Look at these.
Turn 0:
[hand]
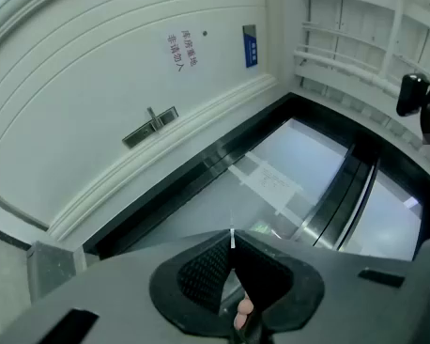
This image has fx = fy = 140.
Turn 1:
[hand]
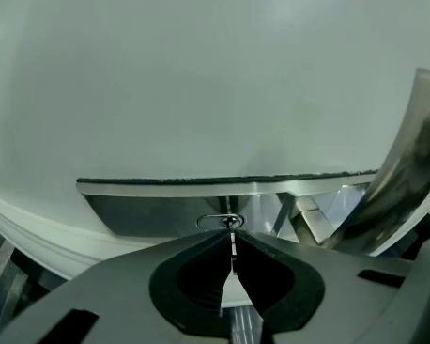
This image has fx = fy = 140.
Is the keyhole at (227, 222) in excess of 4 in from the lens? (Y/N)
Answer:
Y
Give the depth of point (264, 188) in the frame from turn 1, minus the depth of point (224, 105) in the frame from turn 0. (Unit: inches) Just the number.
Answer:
-31.5
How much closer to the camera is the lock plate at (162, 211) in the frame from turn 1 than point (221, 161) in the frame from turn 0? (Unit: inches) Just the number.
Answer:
39.6
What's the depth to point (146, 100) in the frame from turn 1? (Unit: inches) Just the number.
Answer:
2.7
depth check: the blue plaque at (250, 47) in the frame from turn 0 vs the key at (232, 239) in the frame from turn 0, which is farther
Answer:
blue plaque
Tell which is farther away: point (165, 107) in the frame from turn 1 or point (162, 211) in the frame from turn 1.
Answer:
point (162, 211) in the frame from turn 1
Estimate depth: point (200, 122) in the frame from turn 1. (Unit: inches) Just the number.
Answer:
3.1
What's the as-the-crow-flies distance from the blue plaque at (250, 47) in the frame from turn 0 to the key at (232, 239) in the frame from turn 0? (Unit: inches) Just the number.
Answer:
43.7
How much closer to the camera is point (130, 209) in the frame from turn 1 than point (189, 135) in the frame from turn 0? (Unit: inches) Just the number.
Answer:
28.9
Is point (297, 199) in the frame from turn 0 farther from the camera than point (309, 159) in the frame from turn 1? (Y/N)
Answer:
Y
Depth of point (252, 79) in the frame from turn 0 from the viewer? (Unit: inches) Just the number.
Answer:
37.1
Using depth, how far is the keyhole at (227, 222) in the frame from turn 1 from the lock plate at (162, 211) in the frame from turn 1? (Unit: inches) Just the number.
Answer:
2.2
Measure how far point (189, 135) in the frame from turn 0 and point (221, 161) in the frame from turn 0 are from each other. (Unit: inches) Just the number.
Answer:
14.0
